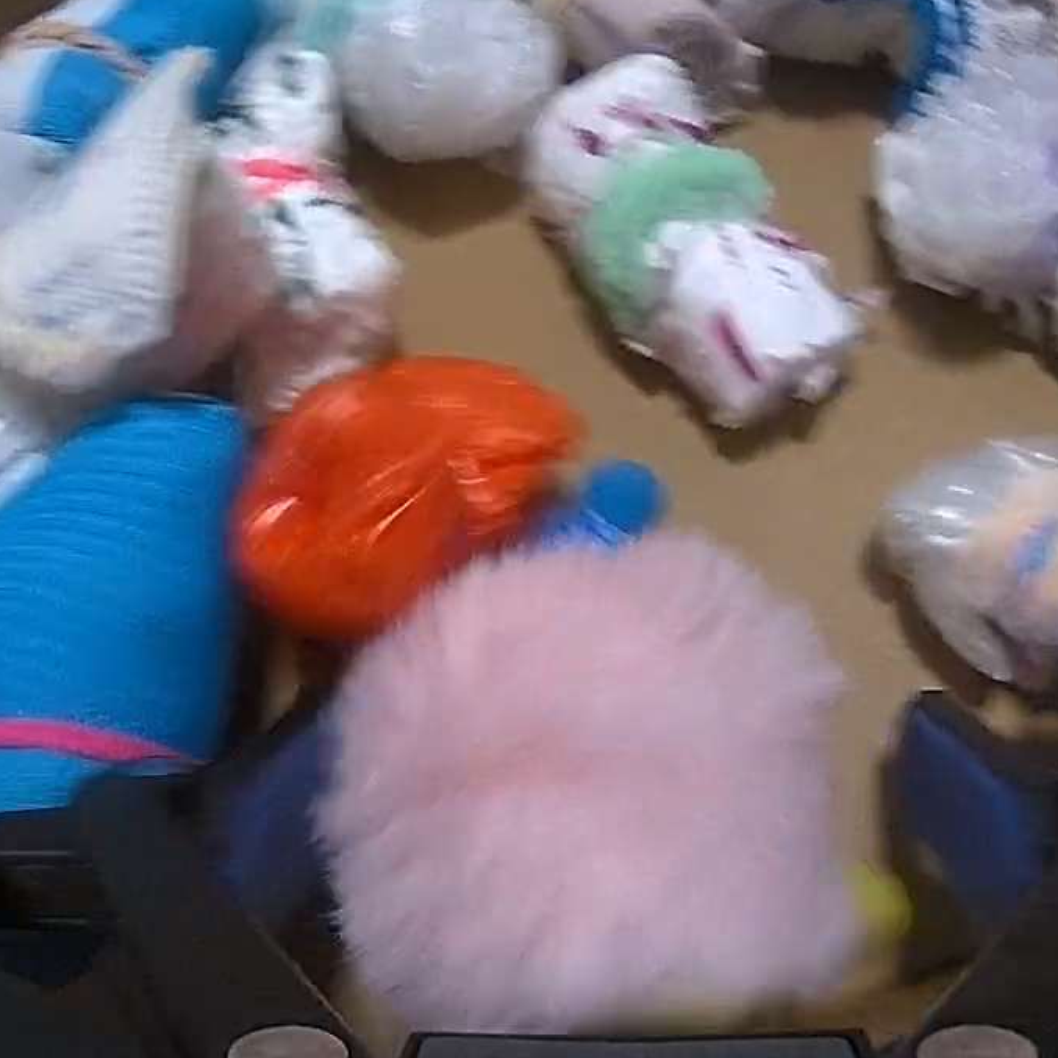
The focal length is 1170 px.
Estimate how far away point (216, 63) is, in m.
0.204
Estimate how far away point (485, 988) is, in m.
0.112
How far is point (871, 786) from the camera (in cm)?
17.0
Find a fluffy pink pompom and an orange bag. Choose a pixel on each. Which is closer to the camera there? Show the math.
Fluffy pink pompom: at (577, 819), depth ≈ 11.8 cm
Orange bag: at (403, 466), depth ≈ 14.9 cm
Compare the depths: 11.8 < 14.9
Answer: fluffy pink pompom
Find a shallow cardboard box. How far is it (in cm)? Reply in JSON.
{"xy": [794, 494], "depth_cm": 19.6}
